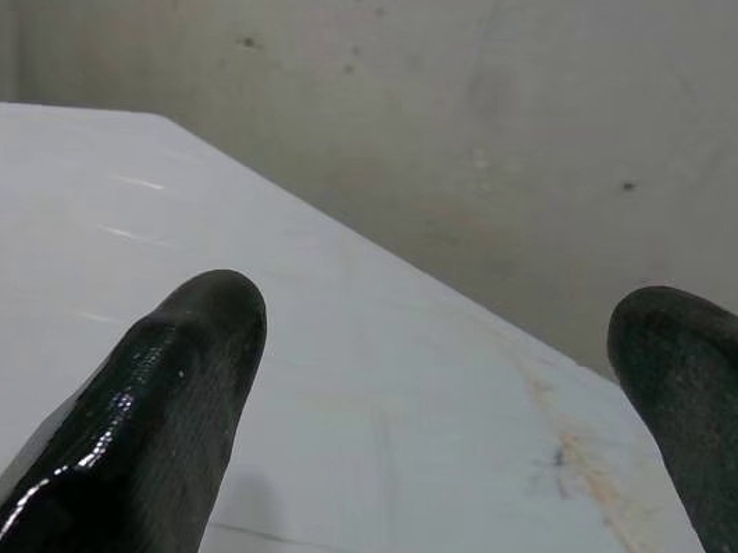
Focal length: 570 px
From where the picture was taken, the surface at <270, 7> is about 80.7 centimetres away.
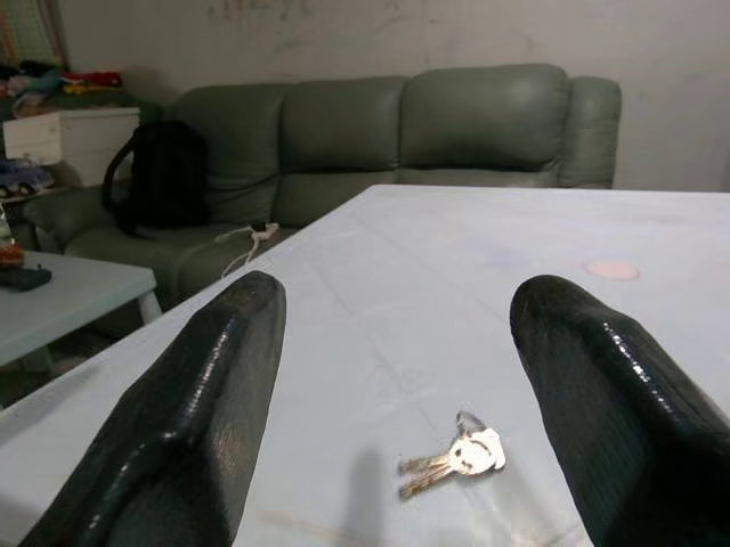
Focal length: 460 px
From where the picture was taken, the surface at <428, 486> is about 21.4 centimetres away.
